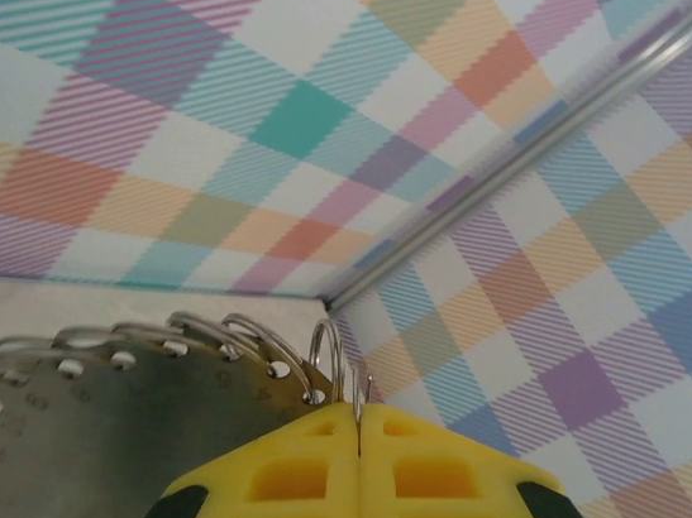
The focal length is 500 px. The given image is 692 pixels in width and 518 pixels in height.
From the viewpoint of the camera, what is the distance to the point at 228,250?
68.1cm

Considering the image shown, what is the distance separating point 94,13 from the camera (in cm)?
34.5

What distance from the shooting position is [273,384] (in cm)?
11.3

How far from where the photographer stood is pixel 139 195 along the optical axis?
1.701 ft

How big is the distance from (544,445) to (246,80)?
2.118 feet

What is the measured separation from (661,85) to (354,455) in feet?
2.620

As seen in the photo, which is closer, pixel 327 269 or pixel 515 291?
pixel 515 291

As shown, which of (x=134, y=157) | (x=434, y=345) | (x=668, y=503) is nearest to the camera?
(x=134, y=157)

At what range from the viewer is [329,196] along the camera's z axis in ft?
2.202

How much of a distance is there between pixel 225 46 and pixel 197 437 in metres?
0.373

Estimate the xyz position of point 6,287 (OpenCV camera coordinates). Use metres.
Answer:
(-0.347, 0.029, 0.511)

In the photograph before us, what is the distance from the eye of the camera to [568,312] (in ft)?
2.383

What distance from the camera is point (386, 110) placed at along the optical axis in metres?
0.566

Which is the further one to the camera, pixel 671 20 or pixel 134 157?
pixel 671 20

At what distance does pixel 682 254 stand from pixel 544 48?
0.329 metres

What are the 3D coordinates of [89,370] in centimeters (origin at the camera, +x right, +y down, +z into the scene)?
(-6.4, 2.8, 12.6)

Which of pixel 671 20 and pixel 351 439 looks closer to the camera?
pixel 351 439

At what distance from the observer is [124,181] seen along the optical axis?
493mm

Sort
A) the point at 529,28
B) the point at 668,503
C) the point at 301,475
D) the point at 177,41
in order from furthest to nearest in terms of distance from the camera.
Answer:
1. the point at 668,503
2. the point at 529,28
3. the point at 177,41
4. the point at 301,475

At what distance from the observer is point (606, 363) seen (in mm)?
690

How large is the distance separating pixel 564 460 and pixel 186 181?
2.090ft

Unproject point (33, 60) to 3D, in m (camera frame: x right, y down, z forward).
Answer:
(-0.226, -0.144, 0.356)

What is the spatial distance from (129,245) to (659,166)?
0.702 metres
